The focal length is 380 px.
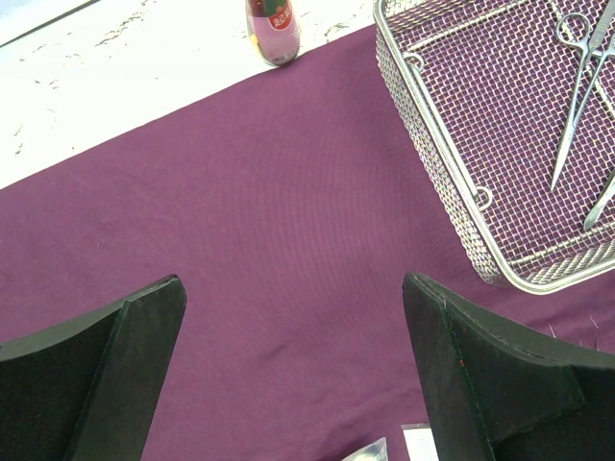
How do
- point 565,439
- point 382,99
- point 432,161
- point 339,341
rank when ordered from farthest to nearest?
point 382,99 > point 339,341 > point 432,161 > point 565,439

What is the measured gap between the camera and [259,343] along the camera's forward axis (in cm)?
31.5

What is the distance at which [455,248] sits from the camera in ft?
1.025

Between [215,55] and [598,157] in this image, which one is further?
[215,55]

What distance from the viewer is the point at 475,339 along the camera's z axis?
8.6 centimetres

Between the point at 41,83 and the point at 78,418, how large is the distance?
0.404 m

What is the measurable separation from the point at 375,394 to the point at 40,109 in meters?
0.407

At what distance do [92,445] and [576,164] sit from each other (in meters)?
0.371

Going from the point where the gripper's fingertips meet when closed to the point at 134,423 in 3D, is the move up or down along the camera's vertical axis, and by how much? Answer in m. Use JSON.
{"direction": "down", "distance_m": 0.035}

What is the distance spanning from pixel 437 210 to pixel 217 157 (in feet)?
0.651

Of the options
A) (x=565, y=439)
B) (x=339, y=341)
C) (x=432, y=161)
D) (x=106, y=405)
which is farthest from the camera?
(x=339, y=341)

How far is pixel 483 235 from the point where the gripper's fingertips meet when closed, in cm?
15.7

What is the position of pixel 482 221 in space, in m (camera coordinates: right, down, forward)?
(0.113, -0.009, 0.248)

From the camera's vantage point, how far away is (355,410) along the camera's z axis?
0.302m

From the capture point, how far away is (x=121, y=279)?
0.332 metres

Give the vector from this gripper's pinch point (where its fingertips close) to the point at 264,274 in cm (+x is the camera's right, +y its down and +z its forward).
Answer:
(-3.2, 1.4, 17.3)

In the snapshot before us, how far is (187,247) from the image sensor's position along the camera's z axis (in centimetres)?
33.1

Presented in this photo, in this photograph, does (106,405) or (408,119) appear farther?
(408,119)

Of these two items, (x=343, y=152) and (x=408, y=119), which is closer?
(x=408, y=119)

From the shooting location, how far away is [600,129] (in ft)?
1.026

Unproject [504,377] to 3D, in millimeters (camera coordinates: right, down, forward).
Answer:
(38, 28, 73)

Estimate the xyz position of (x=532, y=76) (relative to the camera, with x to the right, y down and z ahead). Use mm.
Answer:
(194, -139, 325)

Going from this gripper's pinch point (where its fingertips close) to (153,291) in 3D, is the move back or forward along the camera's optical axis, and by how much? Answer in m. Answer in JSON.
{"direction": "back", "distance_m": 0.029}

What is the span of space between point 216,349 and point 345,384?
0.111 m

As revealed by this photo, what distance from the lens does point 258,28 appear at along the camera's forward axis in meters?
0.294

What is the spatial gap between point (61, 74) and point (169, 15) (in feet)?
0.395

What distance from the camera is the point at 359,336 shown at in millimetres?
309
